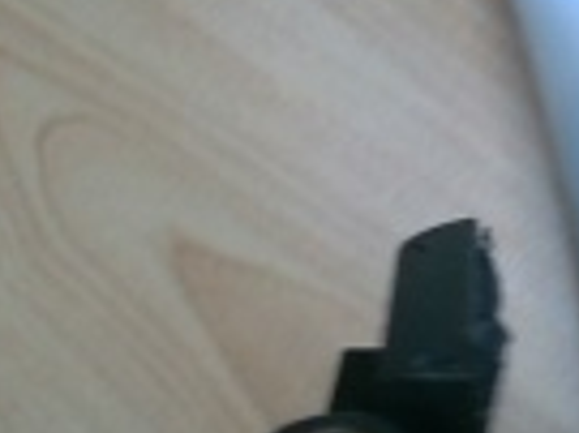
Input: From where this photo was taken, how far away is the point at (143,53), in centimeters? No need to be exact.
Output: 20
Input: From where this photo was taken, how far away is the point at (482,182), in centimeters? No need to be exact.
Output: 17
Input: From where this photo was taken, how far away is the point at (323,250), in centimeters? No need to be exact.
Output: 17
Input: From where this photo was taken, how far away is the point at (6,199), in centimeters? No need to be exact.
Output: 20
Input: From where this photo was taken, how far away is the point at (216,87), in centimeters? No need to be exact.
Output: 19
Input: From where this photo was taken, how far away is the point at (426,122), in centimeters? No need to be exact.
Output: 18
